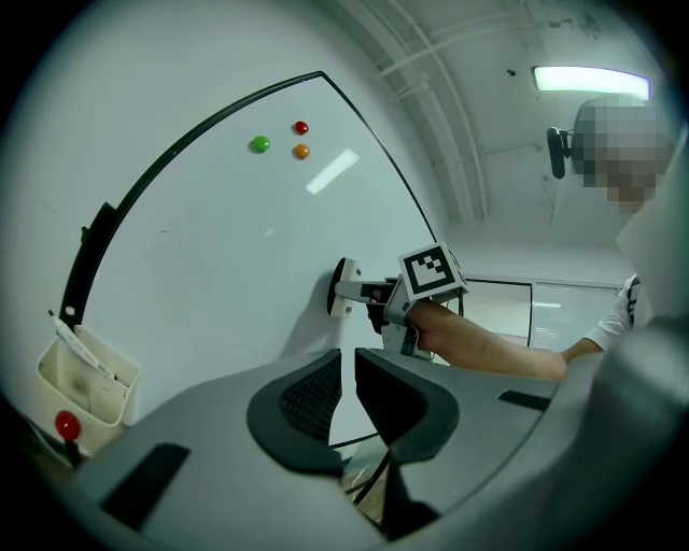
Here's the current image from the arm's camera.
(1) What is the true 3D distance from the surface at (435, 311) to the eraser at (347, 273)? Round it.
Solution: ~15 cm.
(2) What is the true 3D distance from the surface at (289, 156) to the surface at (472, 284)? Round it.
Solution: ~244 cm.
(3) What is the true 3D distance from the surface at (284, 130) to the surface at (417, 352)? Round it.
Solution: ~45 cm.
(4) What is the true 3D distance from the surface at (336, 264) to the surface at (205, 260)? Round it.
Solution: ~24 cm.
